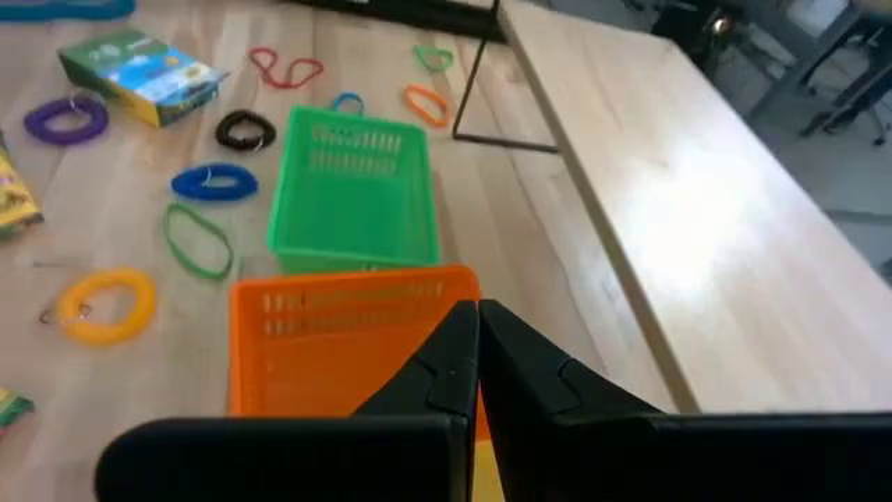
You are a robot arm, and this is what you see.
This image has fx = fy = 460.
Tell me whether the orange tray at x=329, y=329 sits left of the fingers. yep
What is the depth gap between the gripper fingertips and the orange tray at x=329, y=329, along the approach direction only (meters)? 0.173
